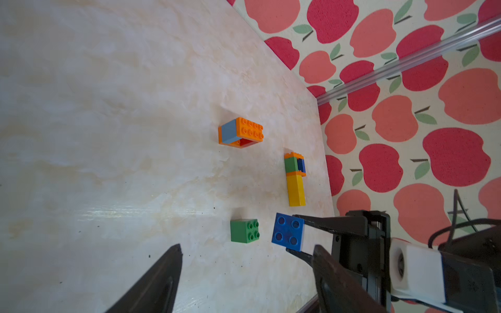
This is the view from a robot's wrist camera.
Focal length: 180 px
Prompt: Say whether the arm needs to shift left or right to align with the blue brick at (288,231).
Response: right

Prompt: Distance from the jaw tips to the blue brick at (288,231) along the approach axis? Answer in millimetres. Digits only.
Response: 71

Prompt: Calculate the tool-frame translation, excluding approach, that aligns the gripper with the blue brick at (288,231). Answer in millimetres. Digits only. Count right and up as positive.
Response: [45, -69]

